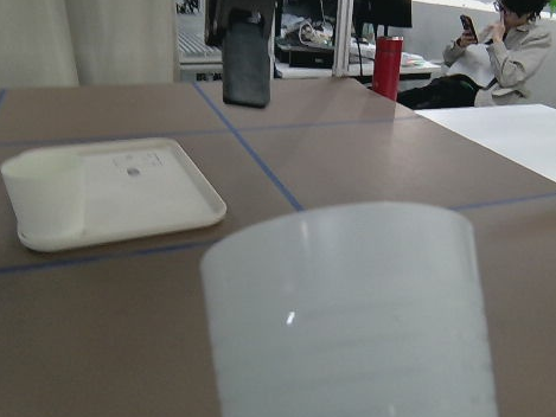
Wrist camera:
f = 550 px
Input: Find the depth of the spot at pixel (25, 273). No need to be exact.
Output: 54 cm
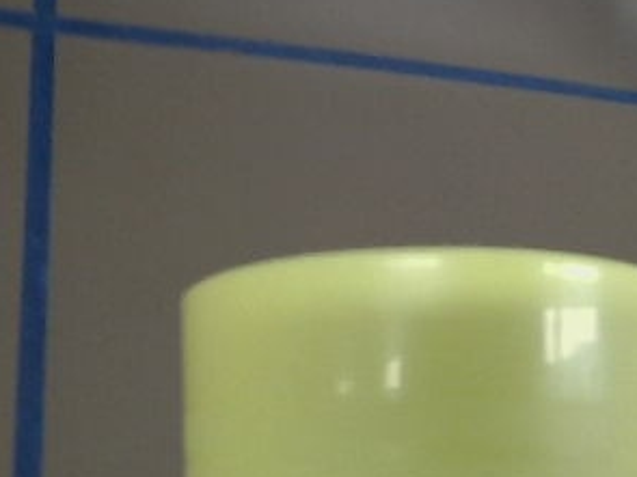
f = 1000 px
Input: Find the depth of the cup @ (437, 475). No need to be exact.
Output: 9 cm
